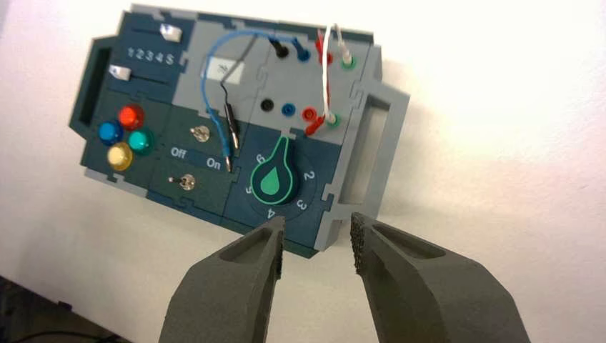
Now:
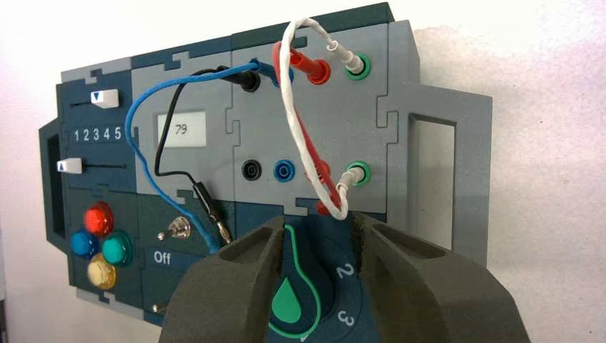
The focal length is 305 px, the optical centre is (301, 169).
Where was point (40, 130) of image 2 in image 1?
[95, 40]
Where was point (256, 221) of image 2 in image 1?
[260, 137]
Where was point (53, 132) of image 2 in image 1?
[107, 45]
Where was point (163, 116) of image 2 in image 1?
[212, 57]
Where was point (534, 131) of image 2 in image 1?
[434, 136]
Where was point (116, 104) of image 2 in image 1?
[178, 40]
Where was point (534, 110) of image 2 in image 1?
[437, 124]
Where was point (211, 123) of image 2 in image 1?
[246, 71]
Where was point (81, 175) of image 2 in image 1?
[125, 82]
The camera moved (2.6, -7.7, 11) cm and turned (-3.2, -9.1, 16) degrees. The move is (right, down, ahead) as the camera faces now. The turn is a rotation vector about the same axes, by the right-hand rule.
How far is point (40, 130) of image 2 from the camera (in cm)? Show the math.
Same point in image 1: (95, 40)
Lens distortion: small
With the camera's turn undone = (95, 40) rotated by (3.2, 9.1, -16) degrees = (129, 84)
Disparity in x = 129 - 40 = 89 px
Pixels from centre = 129 - 301 = -172 px
Depth = (focal length * move right - pixels from centre * move ahead) / disparity = (305 * 2.6 - (-172) * 11) / 89 = (793 - (-1892)) / 89 = 2685 / 89 = 30.2 cm
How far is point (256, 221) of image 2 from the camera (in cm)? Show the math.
Same point in image 1: (260, 137)
Lens distortion: small
With the camera's turn undone = (260, 137) rotated by (3.2, 9.1, -16) degrees = (298, 126)
Disparity in y = 126 - 221 = -95 px
Pixels from centre = 126 - 169 = -43 px
Depth = (focal length * move down - pixels from centre * move ahead) / disparity = (305 * (-7.7) - (-43) * 11) / (-95) = (-2348.5 - (-473)) / (-95) = -1875.5 / (-95) = 19.7 cm
